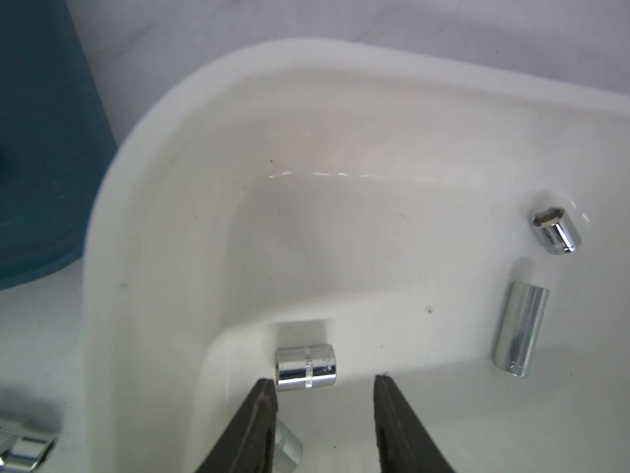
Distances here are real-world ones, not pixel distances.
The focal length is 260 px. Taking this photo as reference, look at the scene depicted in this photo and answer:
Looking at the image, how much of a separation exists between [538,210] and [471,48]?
0.09m

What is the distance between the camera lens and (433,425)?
14.8cm

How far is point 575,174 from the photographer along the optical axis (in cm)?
14.8

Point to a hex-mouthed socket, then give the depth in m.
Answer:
[556,230], 0.139 m

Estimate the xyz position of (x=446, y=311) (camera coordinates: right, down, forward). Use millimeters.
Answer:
(70, 37, 141)

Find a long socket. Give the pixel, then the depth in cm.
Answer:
(519, 333), 14.5 cm

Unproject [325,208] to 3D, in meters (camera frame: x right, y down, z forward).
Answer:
(0.005, -0.012, 0.119)

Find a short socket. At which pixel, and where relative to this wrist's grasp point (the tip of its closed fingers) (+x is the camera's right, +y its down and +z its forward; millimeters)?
(306, 366), offset (-3, 5, 25)

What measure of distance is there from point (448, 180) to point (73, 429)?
19.2 cm

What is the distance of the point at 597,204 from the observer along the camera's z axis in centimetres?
15.9

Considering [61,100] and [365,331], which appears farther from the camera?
[365,331]

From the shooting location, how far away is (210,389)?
0.12 metres

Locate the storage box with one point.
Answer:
(107, 229)

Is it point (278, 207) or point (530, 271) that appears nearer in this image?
point (278, 207)

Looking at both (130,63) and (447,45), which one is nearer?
(130,63)

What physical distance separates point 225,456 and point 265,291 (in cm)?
6.1

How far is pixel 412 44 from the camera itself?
124 millimetres

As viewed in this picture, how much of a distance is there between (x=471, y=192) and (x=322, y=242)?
0.264ft

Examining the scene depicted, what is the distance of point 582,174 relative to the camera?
0.487 feet

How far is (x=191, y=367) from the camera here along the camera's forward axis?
11.4cm

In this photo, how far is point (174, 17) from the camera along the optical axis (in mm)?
101
